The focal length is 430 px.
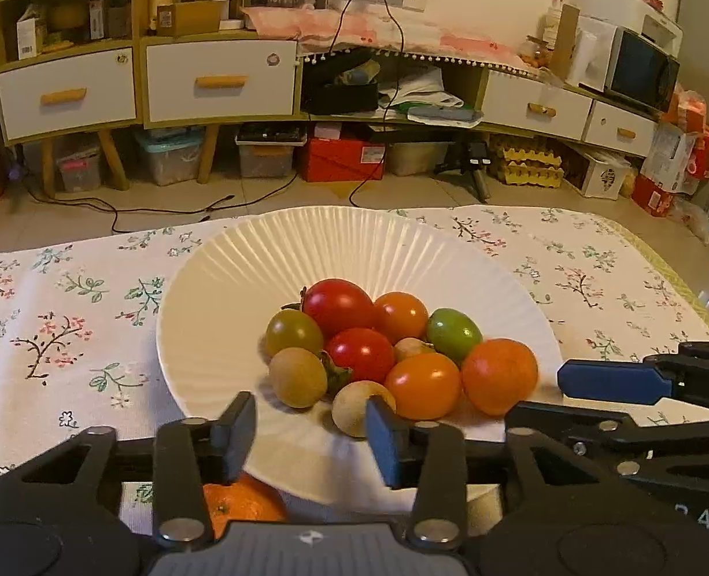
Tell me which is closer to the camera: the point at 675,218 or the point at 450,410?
the point at 450,410

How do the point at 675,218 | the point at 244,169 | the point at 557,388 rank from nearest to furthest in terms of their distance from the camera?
the point at 557,388 → the point at 244,169 → the point at 675,218

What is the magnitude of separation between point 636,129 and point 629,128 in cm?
5.0

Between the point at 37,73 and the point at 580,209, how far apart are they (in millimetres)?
1683

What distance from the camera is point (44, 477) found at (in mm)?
64

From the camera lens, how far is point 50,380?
194 mm

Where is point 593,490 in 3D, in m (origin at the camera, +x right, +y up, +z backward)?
(0.046, -0.037, -0.065)

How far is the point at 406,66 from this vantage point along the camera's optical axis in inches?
43.15

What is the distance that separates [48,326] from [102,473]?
211 mm

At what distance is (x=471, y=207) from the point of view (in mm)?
408

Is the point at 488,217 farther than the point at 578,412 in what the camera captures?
Yes

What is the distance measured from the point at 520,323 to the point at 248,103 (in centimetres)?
94.4

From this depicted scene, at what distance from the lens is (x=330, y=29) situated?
0.933 m

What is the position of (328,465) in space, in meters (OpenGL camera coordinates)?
(-0.009, -0.069, -0.159)

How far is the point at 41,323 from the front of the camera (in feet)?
0.723

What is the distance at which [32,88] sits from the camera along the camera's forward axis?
0.736m

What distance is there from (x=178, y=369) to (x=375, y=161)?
1.101 metres

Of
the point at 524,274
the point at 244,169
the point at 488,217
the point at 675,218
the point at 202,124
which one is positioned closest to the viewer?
the point at 524,274

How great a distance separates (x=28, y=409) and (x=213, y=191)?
3.166ft

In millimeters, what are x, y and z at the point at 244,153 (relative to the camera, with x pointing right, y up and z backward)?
(-287, 362, -1088)

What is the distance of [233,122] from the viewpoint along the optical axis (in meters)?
1.003

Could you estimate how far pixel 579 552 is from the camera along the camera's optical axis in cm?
5.0
